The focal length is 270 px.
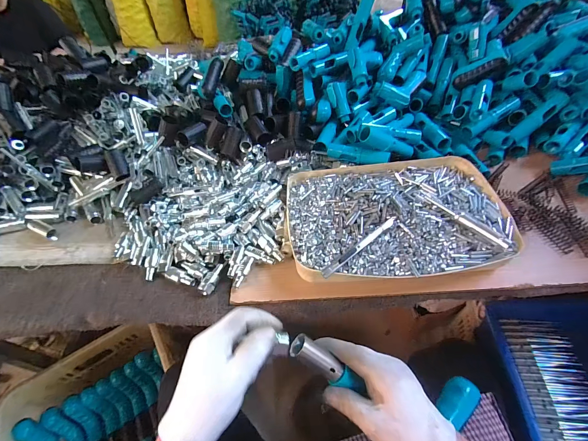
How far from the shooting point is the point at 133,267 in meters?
0.47

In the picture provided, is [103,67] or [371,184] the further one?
[103,67]

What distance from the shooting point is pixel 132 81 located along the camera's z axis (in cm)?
69.0

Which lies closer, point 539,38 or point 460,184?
point 460,184

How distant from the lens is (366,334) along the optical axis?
993 mm

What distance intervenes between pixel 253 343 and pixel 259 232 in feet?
0.80

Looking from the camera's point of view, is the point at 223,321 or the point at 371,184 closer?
the point at 223,321

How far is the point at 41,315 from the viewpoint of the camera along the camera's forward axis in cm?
43.6

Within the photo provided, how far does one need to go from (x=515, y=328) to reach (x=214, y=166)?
0.73 metres

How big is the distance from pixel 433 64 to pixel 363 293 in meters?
0.61

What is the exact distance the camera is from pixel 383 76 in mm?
636

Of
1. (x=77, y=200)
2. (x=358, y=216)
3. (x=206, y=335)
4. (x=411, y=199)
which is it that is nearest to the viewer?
(x=206, y=335)

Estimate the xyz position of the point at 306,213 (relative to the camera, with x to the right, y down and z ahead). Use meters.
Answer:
(0.021, -0.011, 0.452)

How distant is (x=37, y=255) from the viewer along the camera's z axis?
51.1cm

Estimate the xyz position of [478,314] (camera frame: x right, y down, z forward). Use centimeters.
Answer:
(47.1, 23.9, 69.9)

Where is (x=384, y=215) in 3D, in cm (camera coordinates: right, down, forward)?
(13.8, -0.8, 41.9)

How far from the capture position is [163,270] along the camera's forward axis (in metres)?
0.45

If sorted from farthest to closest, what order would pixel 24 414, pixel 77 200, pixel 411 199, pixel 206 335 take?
pixel 24 414 > pixel 77 200 > pixel 411 199 > pixel 206 335

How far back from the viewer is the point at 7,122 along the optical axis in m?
0.59

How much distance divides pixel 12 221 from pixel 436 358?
947 mm

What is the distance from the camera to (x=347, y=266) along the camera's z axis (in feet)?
1.24

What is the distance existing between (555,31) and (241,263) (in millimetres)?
836

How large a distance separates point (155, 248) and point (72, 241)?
198 millimetres
